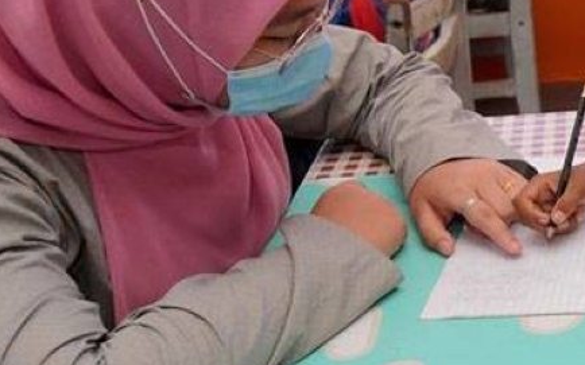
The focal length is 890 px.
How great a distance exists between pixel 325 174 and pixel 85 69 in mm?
417

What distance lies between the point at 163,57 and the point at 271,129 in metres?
0.30

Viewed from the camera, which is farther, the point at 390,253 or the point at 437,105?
the point at 437,105

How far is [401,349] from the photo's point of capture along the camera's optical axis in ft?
2.50

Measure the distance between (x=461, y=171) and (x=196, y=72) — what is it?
0.31 m

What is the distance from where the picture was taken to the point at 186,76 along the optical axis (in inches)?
32.8

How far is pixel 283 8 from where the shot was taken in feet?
2.64

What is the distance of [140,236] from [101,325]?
0.15m

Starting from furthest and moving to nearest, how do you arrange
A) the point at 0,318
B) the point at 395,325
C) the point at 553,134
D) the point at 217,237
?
the point at 553,134 > the point at 217,237 > the point at 395,325 > the point at 0,318

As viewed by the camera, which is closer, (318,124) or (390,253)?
(390,253)

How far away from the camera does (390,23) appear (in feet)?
5.96

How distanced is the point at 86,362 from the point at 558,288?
407mm

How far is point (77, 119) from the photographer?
82 centimetres

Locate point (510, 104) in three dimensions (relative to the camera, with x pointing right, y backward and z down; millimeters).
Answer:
(865, -3467, -307)

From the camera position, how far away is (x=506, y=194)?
3.04 feet

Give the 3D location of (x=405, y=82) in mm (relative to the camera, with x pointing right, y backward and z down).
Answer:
(149, -1171, -132)

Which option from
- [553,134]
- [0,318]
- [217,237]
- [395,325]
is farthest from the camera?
[553,134]

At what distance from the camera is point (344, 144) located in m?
1.23

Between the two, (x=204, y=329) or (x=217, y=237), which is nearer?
(x=204, y=329)

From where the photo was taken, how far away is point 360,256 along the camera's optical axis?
829mm

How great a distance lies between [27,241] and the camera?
734mm

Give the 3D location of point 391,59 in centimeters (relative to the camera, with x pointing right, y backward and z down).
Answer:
(14, -121, -17)

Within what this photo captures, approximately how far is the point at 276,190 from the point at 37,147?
0.29 metres
